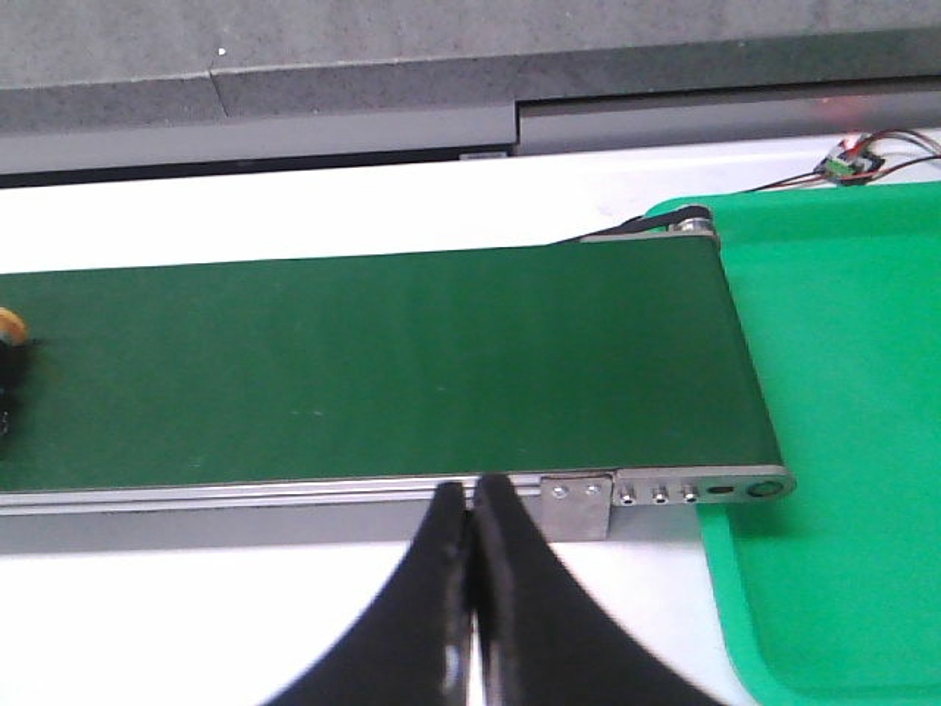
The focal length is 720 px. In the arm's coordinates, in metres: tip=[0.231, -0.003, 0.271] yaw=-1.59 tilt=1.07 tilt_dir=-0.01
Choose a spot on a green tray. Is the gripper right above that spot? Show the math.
Green tray: pixel (844, 440)
Where the gripper would land: below the image
Offset right in the image ≈ 0.194 m
Offset up in the image ≈ 0.166 m
Image right, in the arm's axes = (cos(yaw), sin(yaw)) = (cos(-1.59), sin(-1.59)) = (-0.019, -1.000)
Image up, in the arm's axes = (-sin(yaw), cos(yaw)) = (1.000, -0.019)
Move = offset right · image right + offset up · image up = 0.194 · (-0.019, -1.000) + 0.166 · (1.000, -0.019) = (0.162, -0.197) m
New position = tip + move = (0.231, -0.003) + (0.162, -0.197) = (0.393, -0.200) m
Length of the move = √(0.162² + (-0.197)²) = 0.255 m
Lined up (within 0.02 m)? 0.255 ≥ 0.02, so no
